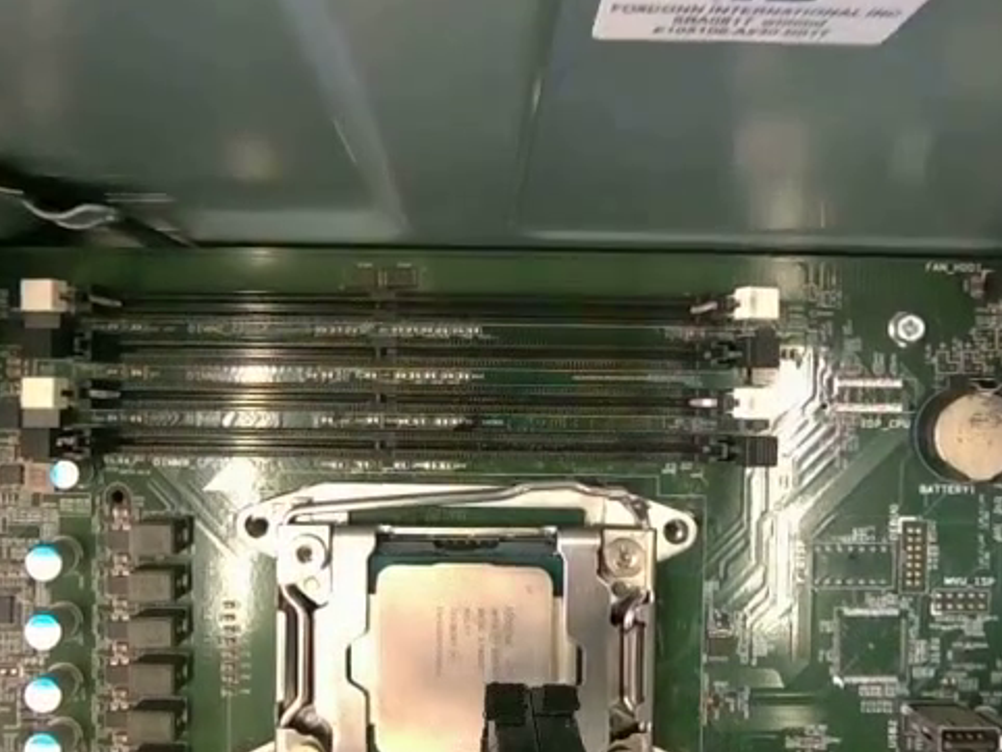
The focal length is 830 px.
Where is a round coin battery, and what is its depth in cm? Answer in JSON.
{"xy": [971, 433], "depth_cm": 18.0}
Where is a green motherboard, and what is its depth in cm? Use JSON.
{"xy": [857, 584], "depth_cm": 18.6}
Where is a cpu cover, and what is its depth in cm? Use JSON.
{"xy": [350, 599], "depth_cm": 17.9}
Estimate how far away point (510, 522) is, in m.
0.183
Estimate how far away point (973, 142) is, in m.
0.114
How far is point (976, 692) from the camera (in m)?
0.187
